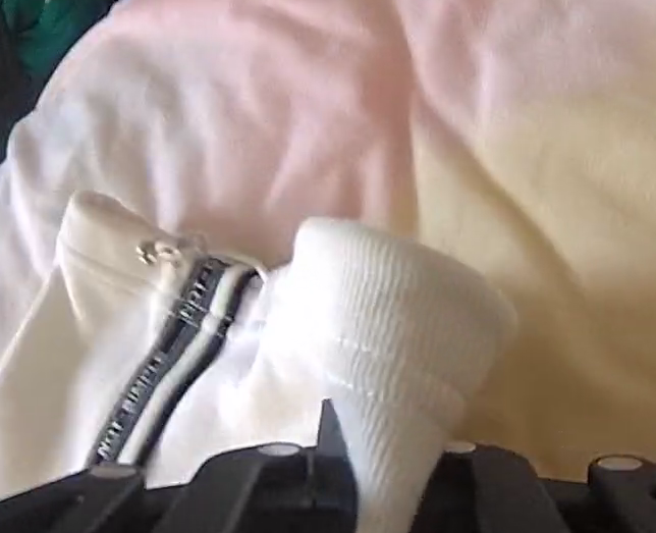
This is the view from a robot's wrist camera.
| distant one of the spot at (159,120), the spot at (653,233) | spot at (159,120) |
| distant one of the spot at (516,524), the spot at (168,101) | spot at (168,101) |
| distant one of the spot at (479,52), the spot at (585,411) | spot at (479,52) |
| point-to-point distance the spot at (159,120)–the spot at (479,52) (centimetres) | 15.8 |
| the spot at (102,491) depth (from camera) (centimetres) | 8.6 |
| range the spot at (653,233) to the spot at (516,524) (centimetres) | 11.5 |
